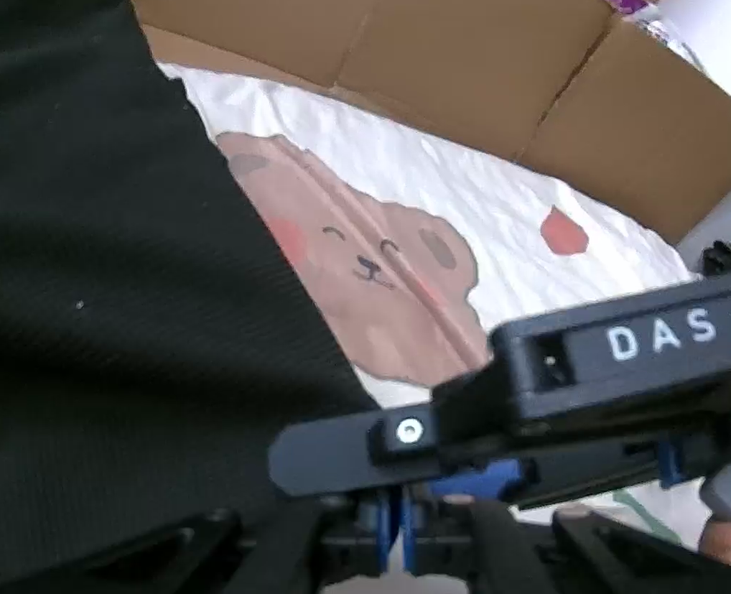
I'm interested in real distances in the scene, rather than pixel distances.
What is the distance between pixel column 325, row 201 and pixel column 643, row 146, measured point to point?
about 35.9 cm

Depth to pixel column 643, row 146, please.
about 49.0 cm

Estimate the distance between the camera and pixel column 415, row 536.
about 9.3 cm

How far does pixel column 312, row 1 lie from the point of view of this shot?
about 47.5 cm

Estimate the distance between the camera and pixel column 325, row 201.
about 35.4 cm

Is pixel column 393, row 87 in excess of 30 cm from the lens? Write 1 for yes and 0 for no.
1

